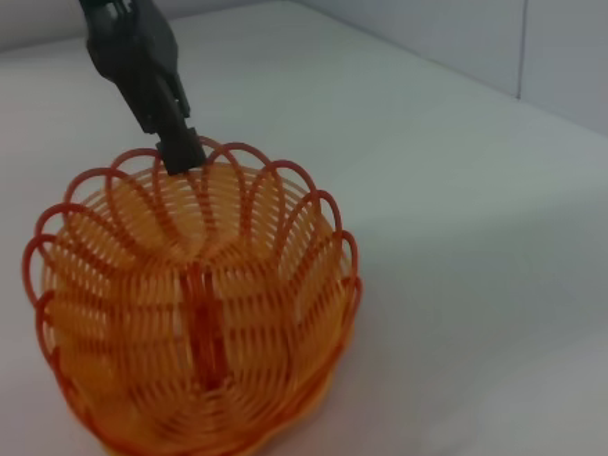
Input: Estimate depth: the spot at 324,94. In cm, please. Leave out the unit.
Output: 69.4
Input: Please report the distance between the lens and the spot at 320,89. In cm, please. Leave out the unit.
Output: 70.8
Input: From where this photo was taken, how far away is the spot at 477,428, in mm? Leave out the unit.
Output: 347
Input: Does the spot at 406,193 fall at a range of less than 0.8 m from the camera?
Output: yes
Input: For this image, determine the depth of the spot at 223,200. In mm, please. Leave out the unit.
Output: 431
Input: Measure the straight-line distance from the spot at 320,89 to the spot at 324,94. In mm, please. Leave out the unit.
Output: 16
